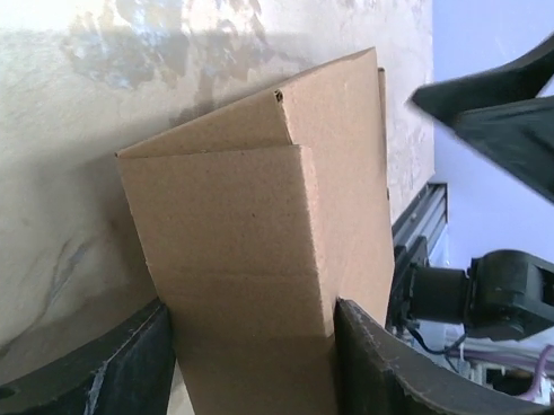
Question: How far does the spot at pixel (441, 5) lie from the point of view of this shot?
a. 98.6 cm
b. 64.8 cm
c. 150.0 cm
d. 42.6 cm
Answer: b.

Question: Distance between the spot at pixel (94, 102) and the spot at pixel (288, 345) please
a. 5.9 cm
b. 10.3 cm
c. 18.1 cm
d. 31.7 cm
Answer: b.

Question: I need to know: is the spot at pixel (278, 199) nearer the camera than the spot at pixel (94, 102) is?
a. No
b. Yes
Answer: b.

Question: Estimate how far from the lens the spot at pixel (218, 169) is.
a. 5.3 cm
b. 10.4 cm
c. 20.2 cm
d. 39.3 cm
Answer: b.

Question: From the camera's point of view, is the spot at pixel (288, 345) or the spot at pixel (502, 288) farther away?
a. the spot at pixel (288, 345)
b. the spot at pixel (502, 288)
Answer: b.

Question: depth from camera for the spot at pixel (234, 336)
a. 5.5 cm
b. 12.0 cm
Answer: b.

